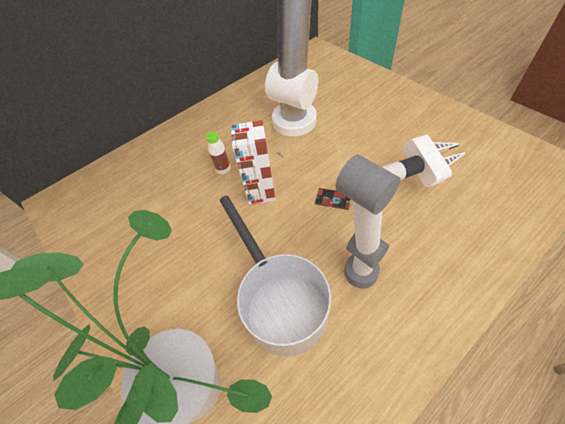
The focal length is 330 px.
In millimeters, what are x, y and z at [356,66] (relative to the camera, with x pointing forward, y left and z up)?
(1148, -259, 510)

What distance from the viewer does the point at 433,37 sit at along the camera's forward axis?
8.013 feet

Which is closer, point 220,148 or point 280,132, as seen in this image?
point 220,148

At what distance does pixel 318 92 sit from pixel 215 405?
3.025ft

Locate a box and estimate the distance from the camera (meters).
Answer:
(253, 161), 0.714 meters

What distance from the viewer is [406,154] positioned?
75.6 centimetres

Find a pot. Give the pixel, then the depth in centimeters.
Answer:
(280, 297), 68.5 centimeters

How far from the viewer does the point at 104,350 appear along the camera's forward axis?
657 millimetres

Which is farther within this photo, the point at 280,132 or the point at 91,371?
the point at 280,132

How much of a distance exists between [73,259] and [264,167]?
417mm

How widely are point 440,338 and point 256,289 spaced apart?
0.37 meters

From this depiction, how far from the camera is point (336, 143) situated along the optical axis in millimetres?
939

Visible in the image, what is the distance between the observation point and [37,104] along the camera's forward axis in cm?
80.1

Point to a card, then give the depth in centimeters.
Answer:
(332,199), 82.3 centimeters

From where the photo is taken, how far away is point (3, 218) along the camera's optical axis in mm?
1776

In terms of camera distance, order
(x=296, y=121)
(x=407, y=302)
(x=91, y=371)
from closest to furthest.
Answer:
(x=91, y=371)
(x=407, y=302)
(x=296, y=121)

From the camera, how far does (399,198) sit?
808mm

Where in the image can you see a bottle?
(217, 153)

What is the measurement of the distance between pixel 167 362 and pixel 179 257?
29.3 cm

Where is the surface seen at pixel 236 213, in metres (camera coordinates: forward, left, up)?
(0.682, 0.097, -0.004)

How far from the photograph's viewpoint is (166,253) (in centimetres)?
77.6
